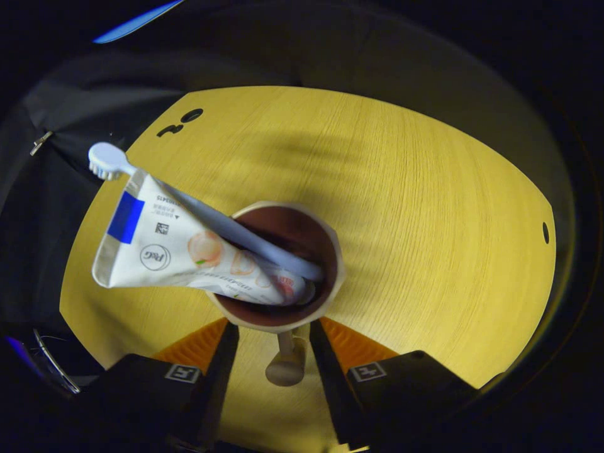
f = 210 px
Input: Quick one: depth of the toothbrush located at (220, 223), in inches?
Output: 3.5 in
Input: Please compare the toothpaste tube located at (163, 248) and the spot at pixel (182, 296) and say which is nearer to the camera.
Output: the toothpaste tube located at (163, 248)
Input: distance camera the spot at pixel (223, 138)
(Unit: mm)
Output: 292 mm
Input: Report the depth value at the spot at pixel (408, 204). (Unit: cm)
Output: 23.1 cm
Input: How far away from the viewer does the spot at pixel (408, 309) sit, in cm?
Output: 18.6 cm
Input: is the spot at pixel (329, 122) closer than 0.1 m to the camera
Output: no
